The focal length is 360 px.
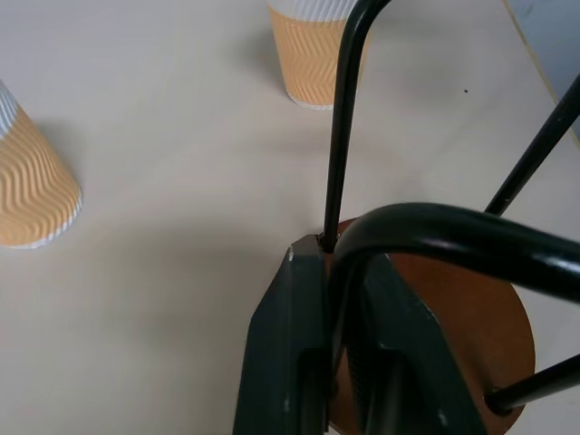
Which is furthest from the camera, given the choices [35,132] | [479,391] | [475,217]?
[35,132]

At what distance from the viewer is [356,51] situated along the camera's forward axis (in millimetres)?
87

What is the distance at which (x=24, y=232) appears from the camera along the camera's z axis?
202mm

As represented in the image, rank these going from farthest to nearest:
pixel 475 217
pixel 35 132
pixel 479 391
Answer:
pixel 35 132 → pixel 479 391 → pixel 475 217

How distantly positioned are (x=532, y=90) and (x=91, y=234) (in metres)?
0.319

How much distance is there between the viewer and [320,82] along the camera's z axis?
237mm

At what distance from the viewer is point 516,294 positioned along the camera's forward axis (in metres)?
0.134

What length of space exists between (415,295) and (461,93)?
24.0 centimetres

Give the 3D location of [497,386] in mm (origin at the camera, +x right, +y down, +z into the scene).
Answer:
(71, 58, 121)

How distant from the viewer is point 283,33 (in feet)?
0.708

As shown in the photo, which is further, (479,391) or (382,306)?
(479,391)

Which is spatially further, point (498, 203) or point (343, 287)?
point (498, 203)

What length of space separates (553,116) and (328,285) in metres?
0.091

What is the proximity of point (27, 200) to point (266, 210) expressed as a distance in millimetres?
128

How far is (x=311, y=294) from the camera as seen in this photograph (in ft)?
0.219

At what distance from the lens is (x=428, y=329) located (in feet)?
0.206

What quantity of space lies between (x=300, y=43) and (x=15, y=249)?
212mm

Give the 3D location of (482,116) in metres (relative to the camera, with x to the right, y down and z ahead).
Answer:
(0.133, -0.071, 0.245)

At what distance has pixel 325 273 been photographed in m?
0.073

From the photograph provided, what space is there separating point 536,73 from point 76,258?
0.346m

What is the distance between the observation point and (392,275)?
0.238 feet

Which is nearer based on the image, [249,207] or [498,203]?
[498,203]

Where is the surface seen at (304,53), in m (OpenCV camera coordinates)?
(0.009, -0.102, 0.219)
